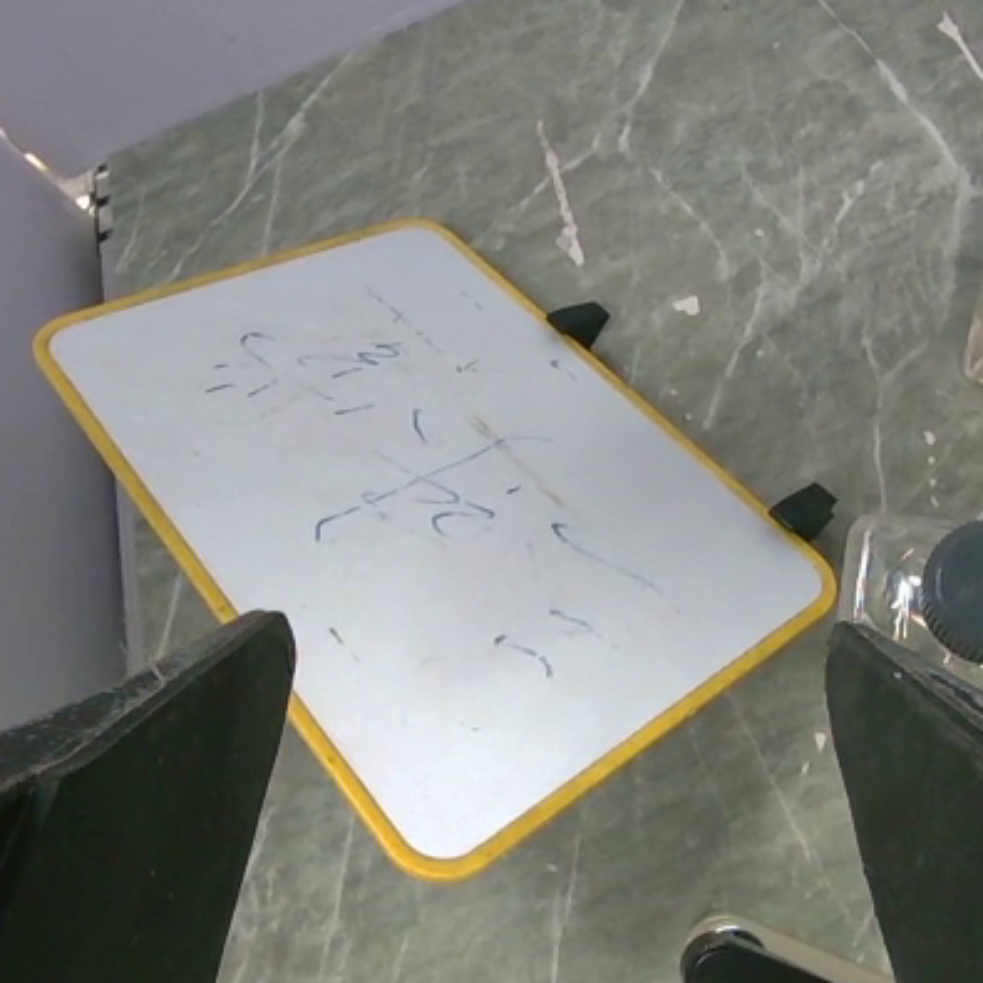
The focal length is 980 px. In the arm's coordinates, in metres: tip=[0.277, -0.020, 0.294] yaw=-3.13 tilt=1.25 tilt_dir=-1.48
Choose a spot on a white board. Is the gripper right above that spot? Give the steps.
White board: pixel (520, 577)
Spot straight below the gripper: (736, 804)
Error right in the picture ≈ -0.069 m
Error up in the picture ≈ 0.076 m
Picture right, in the arm's axes = (cos(yaw), sin(yaw)) = (cos(-3.13), sin(-3.13)) = (-1.000, -0.012)
Picture up, in the arm's axes = (-sin(yaw), cos(yaw)) = (0.012, -1.000)
Move = error right * picture right + error up * picture up = -0.069 * (-1.000, -0.012) + 0.076 * (0.012, -1.000) = (0.070, -0.075) m
Target = tip + move = (0.277, -0.020) + (0.070, -0.075) = (0.347, -0.095) m
Length of the move = sqrt(0.070^2 + (-0.075)^2) = 0.103 m
Lined up (within 0.02 m)? 0.103 >= 0.02, so no
